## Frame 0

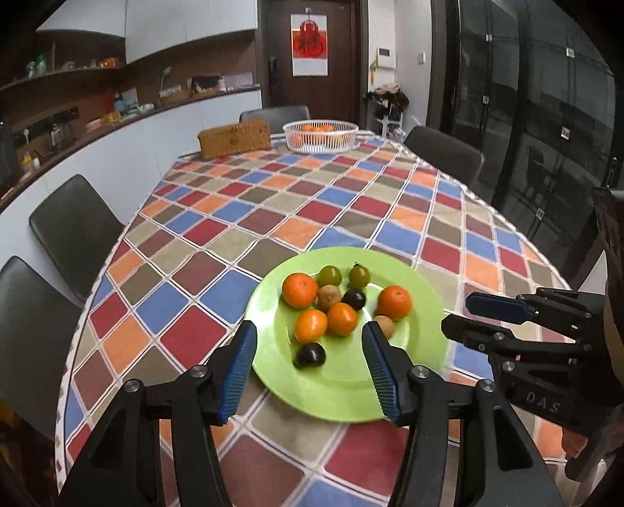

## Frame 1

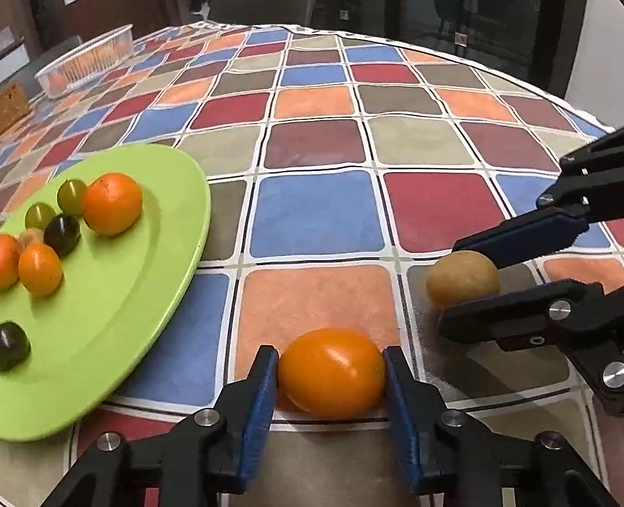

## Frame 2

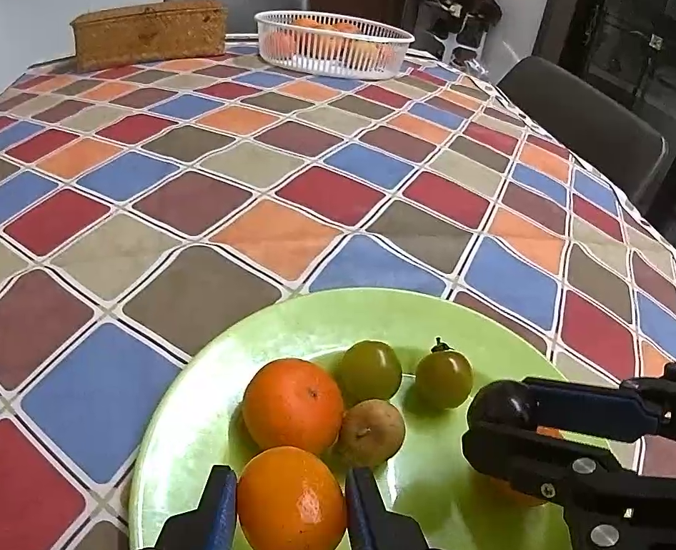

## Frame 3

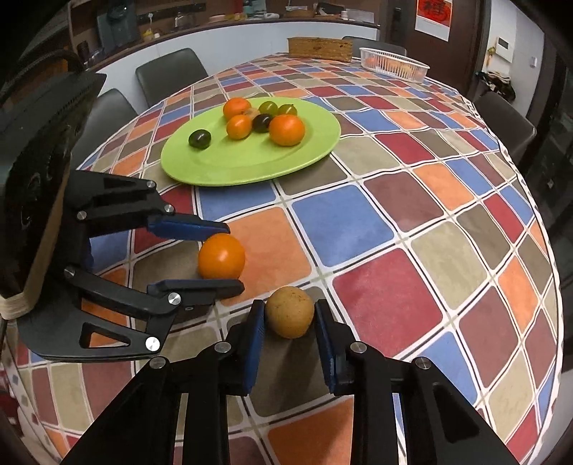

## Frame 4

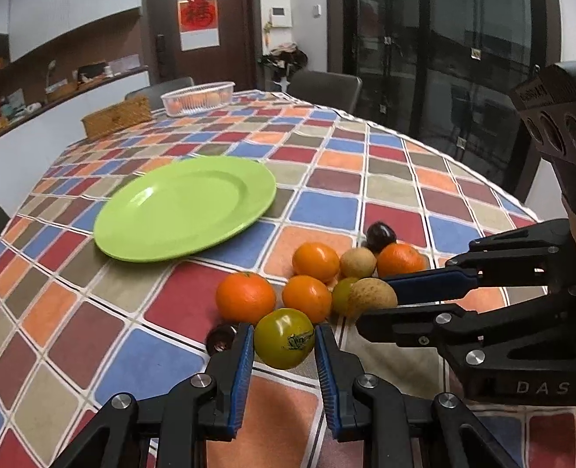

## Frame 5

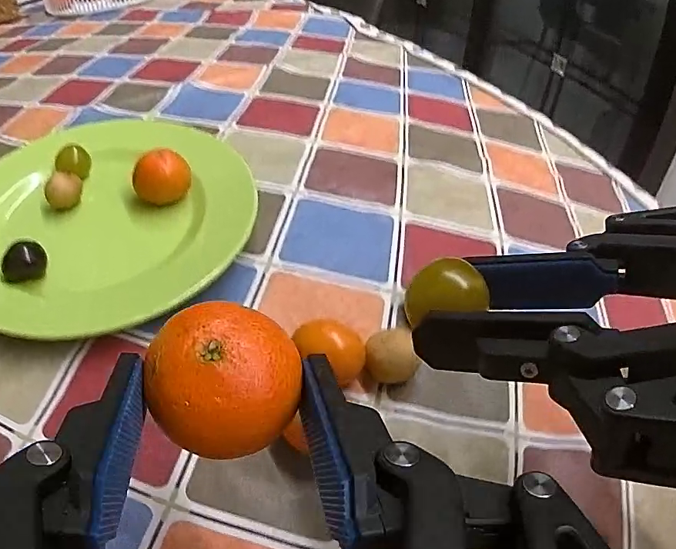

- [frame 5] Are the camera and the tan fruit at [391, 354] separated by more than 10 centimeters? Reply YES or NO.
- YES.
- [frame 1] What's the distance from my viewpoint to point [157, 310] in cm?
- Looks like 13 centimeters.
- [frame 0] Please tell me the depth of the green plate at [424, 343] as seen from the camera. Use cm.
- Somewhere near 22 centimeters.
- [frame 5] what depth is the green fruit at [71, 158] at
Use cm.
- The depth is 30 centimeters.
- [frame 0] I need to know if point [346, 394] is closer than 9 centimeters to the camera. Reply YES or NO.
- NO.
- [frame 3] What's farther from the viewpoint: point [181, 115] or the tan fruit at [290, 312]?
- Point [181, 115] is the more distant one.
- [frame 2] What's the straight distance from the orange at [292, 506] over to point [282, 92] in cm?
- About 53 centimeters.
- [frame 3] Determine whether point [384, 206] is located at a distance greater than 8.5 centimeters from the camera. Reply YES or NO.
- YES.
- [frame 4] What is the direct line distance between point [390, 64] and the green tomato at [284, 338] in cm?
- About 186 centimeters, straight-line.
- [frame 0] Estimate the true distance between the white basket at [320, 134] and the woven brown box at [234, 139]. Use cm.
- Around 30 centimeters.
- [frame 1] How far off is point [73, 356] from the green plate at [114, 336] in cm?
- Close to 3 centimeters.
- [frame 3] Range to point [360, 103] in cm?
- About 33 centimeters.
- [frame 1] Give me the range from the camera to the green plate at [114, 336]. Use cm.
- The camera is 13 centimeters from the green plate at [114, 336].
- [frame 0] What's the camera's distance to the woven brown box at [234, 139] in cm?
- I'd estimate 72 centimeters.
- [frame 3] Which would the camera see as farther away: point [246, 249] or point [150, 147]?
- Point [150, 147] is further away.
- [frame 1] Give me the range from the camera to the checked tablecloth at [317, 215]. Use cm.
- The depth is 19 centimeters.
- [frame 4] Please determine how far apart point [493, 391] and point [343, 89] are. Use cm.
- About 81 centimeters apart.
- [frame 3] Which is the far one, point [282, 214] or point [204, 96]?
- Point [204, 96], by depth.
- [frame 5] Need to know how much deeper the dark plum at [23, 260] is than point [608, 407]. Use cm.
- It's 14 centimeters farther away.
